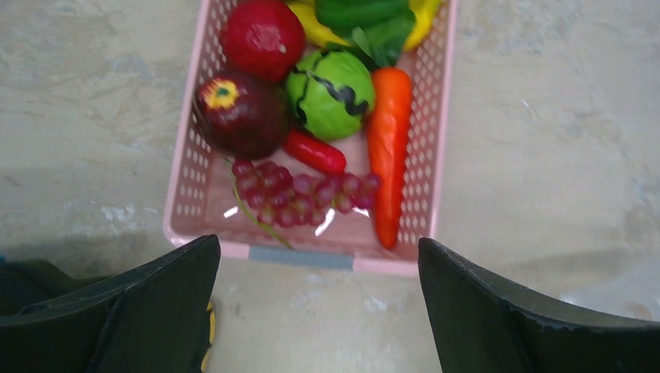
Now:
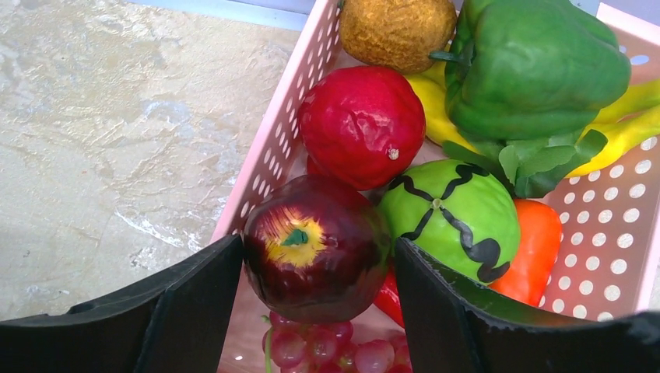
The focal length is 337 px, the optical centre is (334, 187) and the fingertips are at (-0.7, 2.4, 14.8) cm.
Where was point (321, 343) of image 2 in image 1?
[267, 178]
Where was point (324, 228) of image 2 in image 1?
[237, 85]
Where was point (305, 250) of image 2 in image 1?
[228, 98]
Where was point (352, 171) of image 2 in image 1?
[261, 66]
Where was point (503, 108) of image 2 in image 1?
[340, 4]
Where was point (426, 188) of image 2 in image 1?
[304, 67]
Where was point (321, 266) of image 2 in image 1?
[240, 107]
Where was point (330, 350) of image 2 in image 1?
[274, 180]
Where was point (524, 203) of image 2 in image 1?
[382, 71]
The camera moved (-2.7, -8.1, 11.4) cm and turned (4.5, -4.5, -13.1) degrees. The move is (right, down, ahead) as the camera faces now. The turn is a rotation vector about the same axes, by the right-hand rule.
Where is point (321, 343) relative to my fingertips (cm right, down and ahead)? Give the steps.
In image 1: (267, 178)
Lens distortion: small
Corrected for the turn = (267, 178) rotated by (-4.5, 4.5, 13.1) degrees = (295, 192)
Disparity in y = 192 - 343 = -151 px
Pixels from centre = 192 - 187 = 5 px
Depth = (focal length * move down - pixels from centre * move ahead) / disparity = (337 * (-8.1) - 5 * 11.4) / (-151) = (-2729.7 - 57) / (-151) = -2786.7 / (-151) = 18.5 cm
Right of the camera = (x - centre x) * depth / focal length = (321 - 334) * 18.5 / 337 = -0.7 cm
Down from the camera = (y - centre y) * depth / focal length = (343 - 187) * 18.5 / 337 = 8.6 cm
From the fingertips = (right, down, depth) - fingertips = (-0.7, 8.6, 18.5) - (-0.7, 2.4, 14.8) = (0.0, 6.2, 3.7) cm
Between the fingers? no
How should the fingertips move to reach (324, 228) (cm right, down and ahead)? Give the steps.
In image 1: (237, 85)
Lens distortion: small
Corrected for the turn = (237, 85) rotated by (-4.5, 4.5, 13.1) degrees = (288, 99)
Disparity in y = 99 - 228 = -129 px
Pixels from centre = 99 - 187 = -88 px
Depth = (focal length * move down - pixels from centre * move ahead) / disparity = (337 * (-8.1) - (-88) * 11.4) / (-129) = (-2729.7 - (-1003.2)) / (-129) = -1726.5 / (-129) = 13.4 cm
Right of the camera = (x - centre x) * depth / focal length = (324 - 334) * 13.4 / 337 = -0.4 cm
Down from the camera = (y - centre y) * depth / focal length = (228 - 187) * 13.4 / 337 = 1.6 cm
From the fingertips = (right, down, depth) - fingertips = (-0.4, 1.6, 13.4) - (-0.7, 2.4, 14.8) = (0.3, -0.8, -1.4) cm
Between the fingers? maybe
